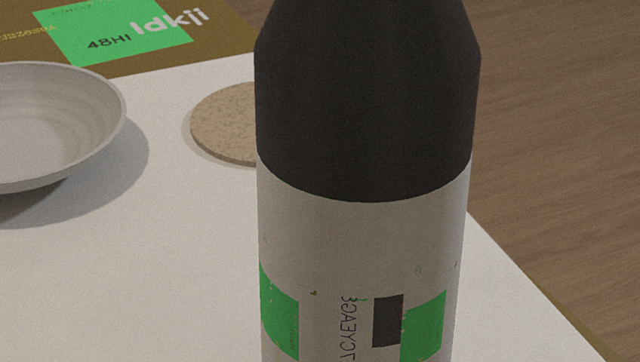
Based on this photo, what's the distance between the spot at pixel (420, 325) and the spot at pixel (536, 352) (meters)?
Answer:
approx. 0.143 m
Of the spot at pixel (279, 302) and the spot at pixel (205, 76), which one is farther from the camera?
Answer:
the spot at pixel (205, 76)
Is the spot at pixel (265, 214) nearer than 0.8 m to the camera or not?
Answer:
yes
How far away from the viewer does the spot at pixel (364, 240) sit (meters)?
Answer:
approx. 0.368 m
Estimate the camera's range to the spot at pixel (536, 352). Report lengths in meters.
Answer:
approx. 0.521 m
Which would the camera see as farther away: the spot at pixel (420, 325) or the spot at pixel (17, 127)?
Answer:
the spot at pixel (17, 127)
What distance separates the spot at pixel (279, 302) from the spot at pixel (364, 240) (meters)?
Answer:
approx. 0.050 m
